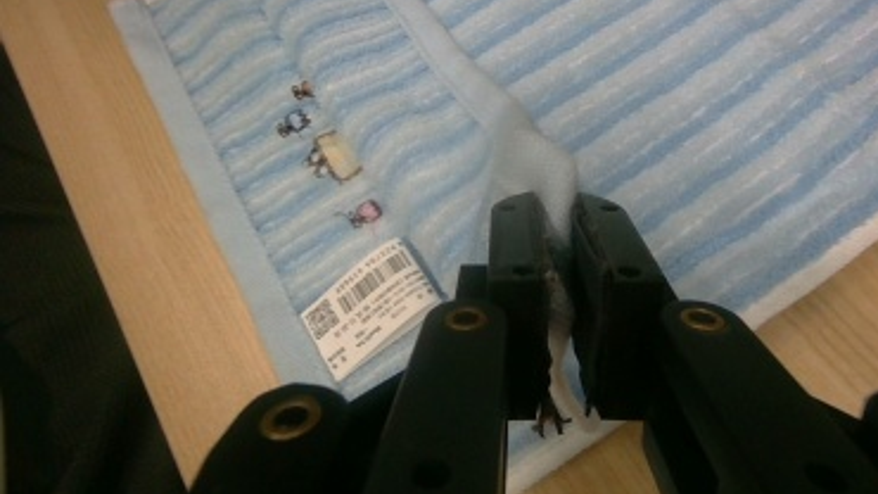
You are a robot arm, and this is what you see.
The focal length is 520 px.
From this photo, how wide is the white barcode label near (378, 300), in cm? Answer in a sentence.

Side to side, the width of the white barcode label near (378, 300) is about 2.7 centimeters.

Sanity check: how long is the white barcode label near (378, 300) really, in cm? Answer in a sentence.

Taking its longest dimension, the white barcode label near (378, 300) measures about 4.1 centimeters.

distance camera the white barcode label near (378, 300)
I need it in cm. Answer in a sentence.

From where the picture was taken, the white barcode label near (378, 300) is about 16.9 centimeters away.

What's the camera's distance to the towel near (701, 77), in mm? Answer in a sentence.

Along the camera's viewing axis, the towel near (701, 77) is 194 millimeters out.

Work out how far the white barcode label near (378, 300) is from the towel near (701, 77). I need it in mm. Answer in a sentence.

From the white barcode label near (378, 300) to the towel near (701, 77) it is 143 millimeters.

